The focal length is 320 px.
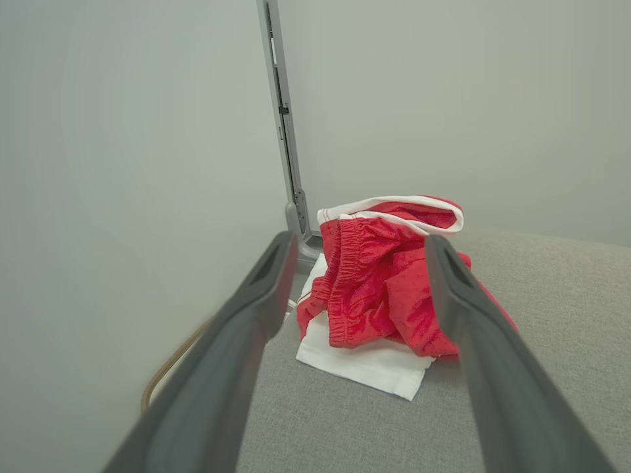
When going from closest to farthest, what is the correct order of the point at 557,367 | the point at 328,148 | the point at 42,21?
the point at 557,367 < the point at 42,21 < the point at 328,148

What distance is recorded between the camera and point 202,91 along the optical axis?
60.0 cm

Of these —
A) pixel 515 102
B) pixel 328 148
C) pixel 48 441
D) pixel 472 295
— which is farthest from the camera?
pixel 328 148

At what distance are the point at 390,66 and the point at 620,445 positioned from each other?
78.6 cm

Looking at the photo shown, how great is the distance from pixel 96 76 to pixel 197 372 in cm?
51.1

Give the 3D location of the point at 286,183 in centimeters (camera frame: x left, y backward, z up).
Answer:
(8.0, -92.2, 15.1)

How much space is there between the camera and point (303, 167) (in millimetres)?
1006

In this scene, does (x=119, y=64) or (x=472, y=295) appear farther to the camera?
(x=119, y=64)

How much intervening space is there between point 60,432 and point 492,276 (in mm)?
618

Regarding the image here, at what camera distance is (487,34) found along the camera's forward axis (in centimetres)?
62.9

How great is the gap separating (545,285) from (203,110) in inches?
24.49

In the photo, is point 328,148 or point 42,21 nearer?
point 42,21

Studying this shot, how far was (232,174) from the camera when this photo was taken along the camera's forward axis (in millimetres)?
710

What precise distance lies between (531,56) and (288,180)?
65.3 cm

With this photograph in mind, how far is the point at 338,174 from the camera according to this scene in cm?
96.4

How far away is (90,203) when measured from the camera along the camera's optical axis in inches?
18.00

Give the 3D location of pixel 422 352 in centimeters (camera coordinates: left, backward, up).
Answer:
(-9.3, -27.3, -10.1)

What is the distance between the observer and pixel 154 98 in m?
0.517

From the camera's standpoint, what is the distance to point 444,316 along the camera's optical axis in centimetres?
8.5

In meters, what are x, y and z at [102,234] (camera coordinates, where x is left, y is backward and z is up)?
(0.299, -0.480, 0.003)

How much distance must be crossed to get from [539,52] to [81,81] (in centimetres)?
80.5

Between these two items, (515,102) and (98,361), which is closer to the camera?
(98,361)

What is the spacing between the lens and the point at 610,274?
37.4 cm
